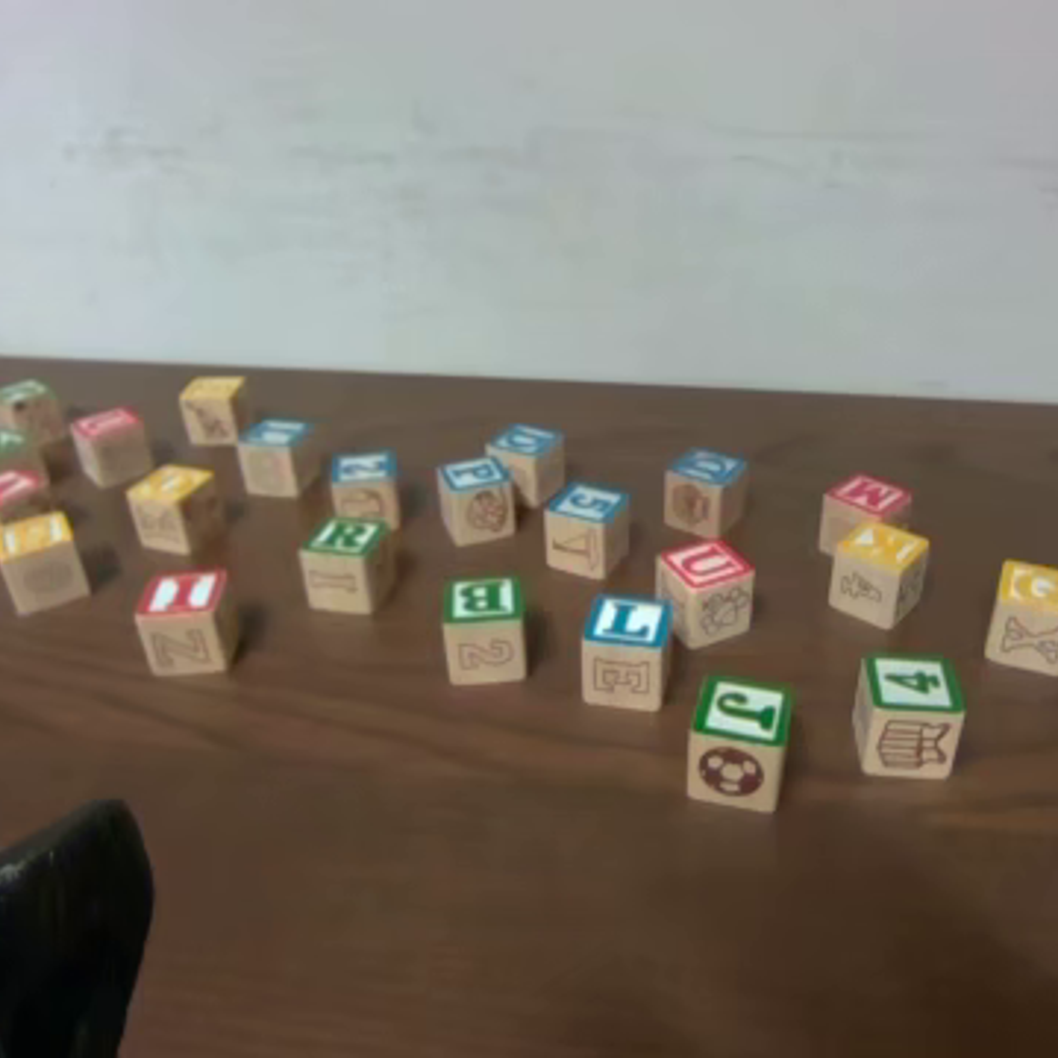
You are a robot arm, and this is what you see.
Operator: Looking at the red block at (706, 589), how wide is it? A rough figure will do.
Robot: around 40 millimeters
